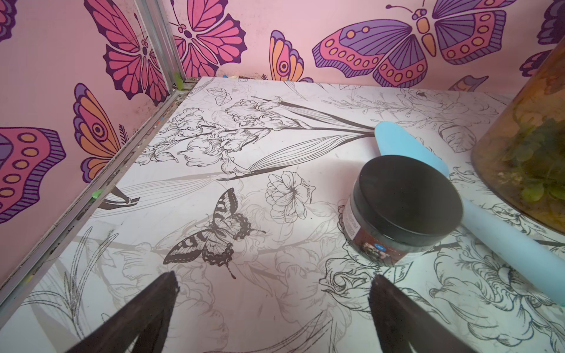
TCP lateral offset to the blue trowel seen at (489, 225)	Right: 18 centimetres.
tool-frame move to the black-lidded jar seen at (403, 208)	Right: 9 centimetres, up: 1 centimetre, forward: 5 centimetres.
tool tip to the blue trowel seen at (489, 225) along axis	7 centimetres.
